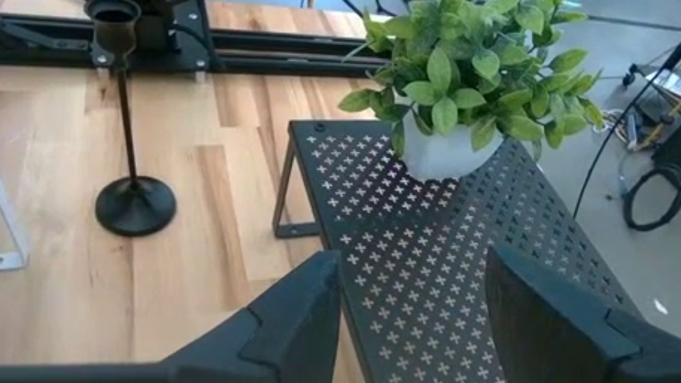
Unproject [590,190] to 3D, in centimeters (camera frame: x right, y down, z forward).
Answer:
(110.8, -0.6, 205.4)

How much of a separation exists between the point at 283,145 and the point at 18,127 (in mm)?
263

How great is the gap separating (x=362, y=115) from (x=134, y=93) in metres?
0.27

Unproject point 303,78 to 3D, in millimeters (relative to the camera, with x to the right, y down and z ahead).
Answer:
(-50, -155, 663)

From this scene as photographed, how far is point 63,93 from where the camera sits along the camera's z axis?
540 millimetres

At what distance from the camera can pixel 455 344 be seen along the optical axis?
29.0 centimetres

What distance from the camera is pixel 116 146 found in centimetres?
50.9

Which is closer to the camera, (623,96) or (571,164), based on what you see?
(571,164)

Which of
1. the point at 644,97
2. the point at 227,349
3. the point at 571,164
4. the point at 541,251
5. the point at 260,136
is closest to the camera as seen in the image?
the point at 227,349

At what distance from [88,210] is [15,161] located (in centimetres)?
9.0

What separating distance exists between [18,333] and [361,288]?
0.26 m

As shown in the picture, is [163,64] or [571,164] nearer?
[163,64]

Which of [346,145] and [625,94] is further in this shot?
[625,94]

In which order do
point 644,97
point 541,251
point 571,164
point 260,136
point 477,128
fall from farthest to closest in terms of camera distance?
point 644,97 > point 571,164 > point 260,136 > point 541,251 > point 477,128

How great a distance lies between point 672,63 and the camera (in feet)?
8.85

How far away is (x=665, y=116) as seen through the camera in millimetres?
2308

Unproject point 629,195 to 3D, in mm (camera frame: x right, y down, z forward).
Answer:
(1252, 20, 1996)

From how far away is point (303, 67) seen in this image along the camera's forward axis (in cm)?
65.9

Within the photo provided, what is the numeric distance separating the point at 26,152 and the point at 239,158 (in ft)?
0.65

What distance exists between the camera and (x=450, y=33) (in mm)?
276

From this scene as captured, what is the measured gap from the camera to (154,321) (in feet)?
1.31

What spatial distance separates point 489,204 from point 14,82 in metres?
0.51

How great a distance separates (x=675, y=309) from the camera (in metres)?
1.70
